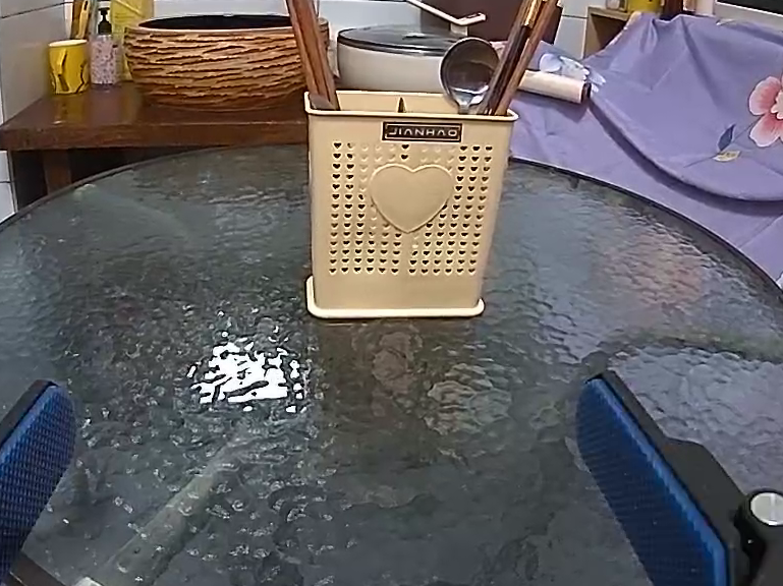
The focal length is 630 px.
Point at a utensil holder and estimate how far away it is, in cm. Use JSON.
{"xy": [409, 203], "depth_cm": 42.3}
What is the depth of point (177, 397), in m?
0.364
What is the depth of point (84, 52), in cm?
121.0
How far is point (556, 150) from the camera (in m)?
0.992
